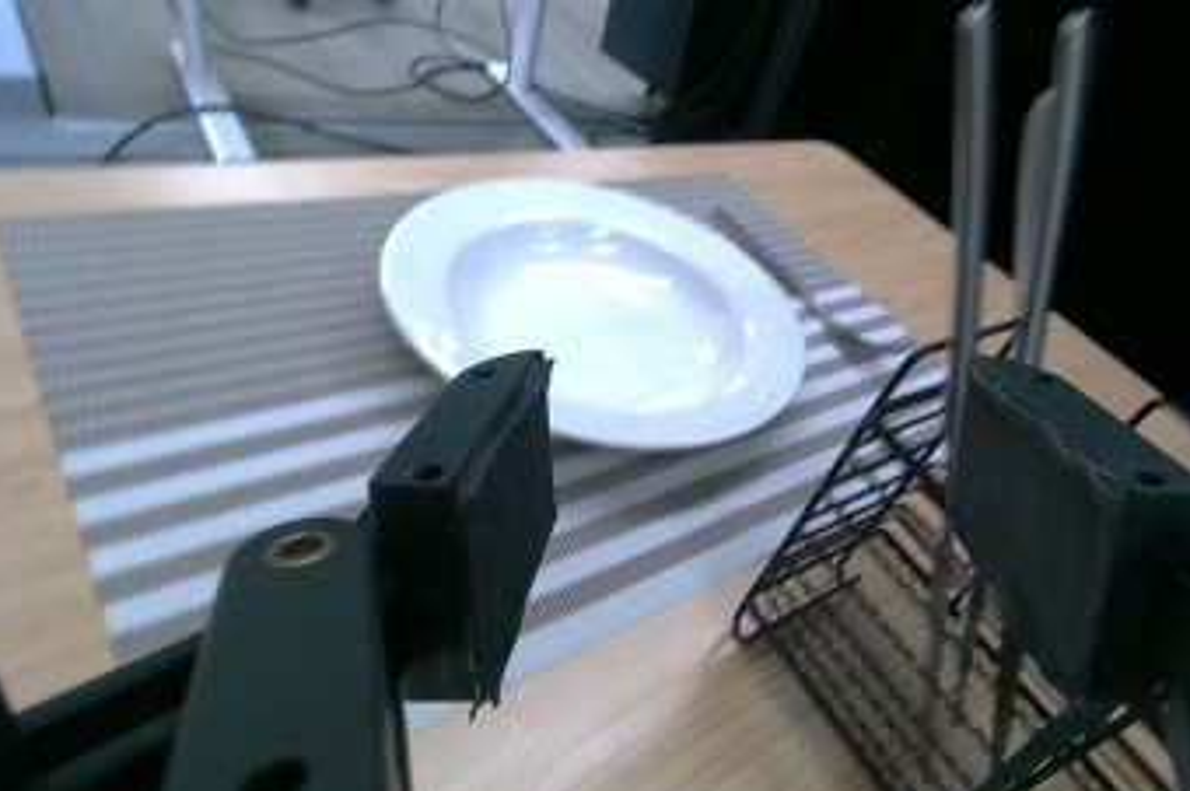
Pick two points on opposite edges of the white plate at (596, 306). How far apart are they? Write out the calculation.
Physical size: about 20.5 cm
Edges: (383, 245), (798, 383)
Apparent size = sqrt((798 - 383)^2 + (383 - 245)^2) = 437 px
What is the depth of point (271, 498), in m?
0.279
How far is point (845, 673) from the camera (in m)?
0.304
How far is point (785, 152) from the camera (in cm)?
68.0
